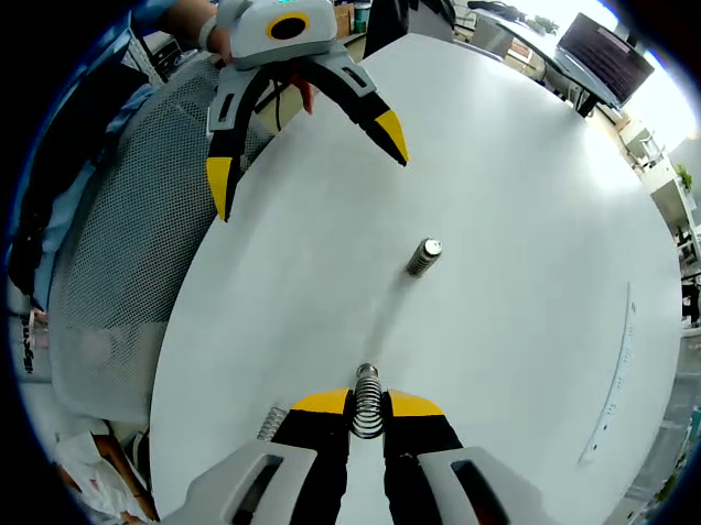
Q1. How far away from the viewer does the spot at (462, 389) sit?
A1. approx. 16.3 cm

Q2. How far is the spot at (558, 342) from where the picture was taken?
A2. approx. 16.2 cm

Q3. Measure how far the spot at (462, 389) and the spot at (558, 342) are from each other.
A3. approx. 12.6 cm

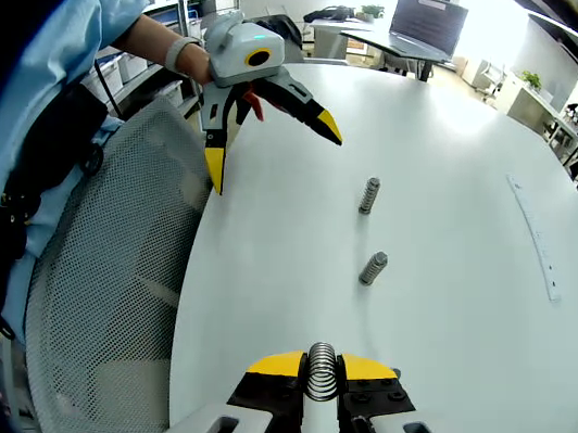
Q4. How far away from the viewer does the spot at (321, 175) sit?
A4. approx. 32.8 cm

Q5. How far is the spot at (210, 389) from where the picture was taken?
A5. approx. 17.6 cm

Q6. Measure how far the spot at (243, 182) and the spot at (210, 389) are from each other.
A6. approx. 26.7 cm

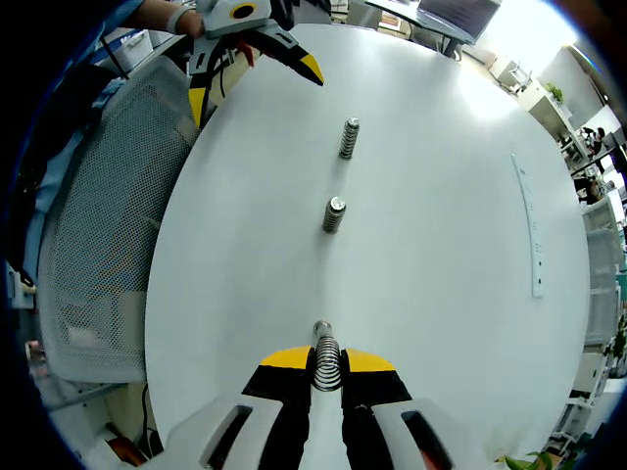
Q7. How far away from the viewer does the spot at (180, 326) sit?
A7. approx. 17.9 cm

Q8. How far is the spot at (227, 386) from where the picture was taken?
A8. approx. 17.0 cm

Q9. Measure how far the spot at (458, 117) and the spot at (370, 127) are from each other.
A9. approx. 21.3 cm

